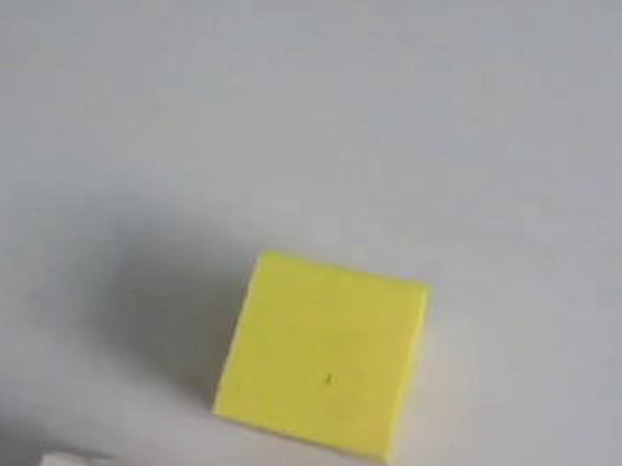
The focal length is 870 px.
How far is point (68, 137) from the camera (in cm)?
39.6
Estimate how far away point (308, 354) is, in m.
0.29
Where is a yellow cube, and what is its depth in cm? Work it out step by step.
Location: (320, 360)
Opposite edges: (237, 329), (409, 374)
Apparent span = √((409 - 237)² + (374 - 329)²) = 178 px
Real span ≈ 6.0 cm
Depth = focal length · real span / apparent span = 870 · 6.0 / 178 = 29.3 cm
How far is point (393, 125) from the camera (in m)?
0.37
